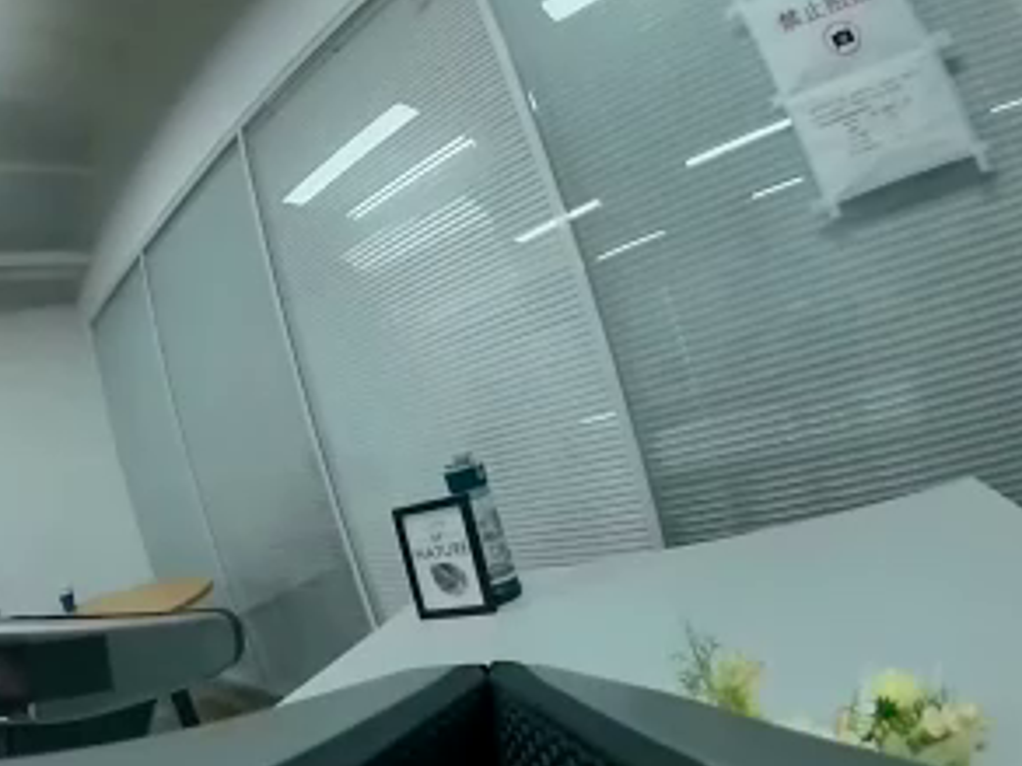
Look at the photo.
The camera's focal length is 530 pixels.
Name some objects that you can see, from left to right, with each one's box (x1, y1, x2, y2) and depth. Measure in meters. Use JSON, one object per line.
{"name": "black framed sign", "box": [392, 497, 497, 619], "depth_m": 0.873}
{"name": "white paper sign", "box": [788, 42, 984, 210], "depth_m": 0.785}

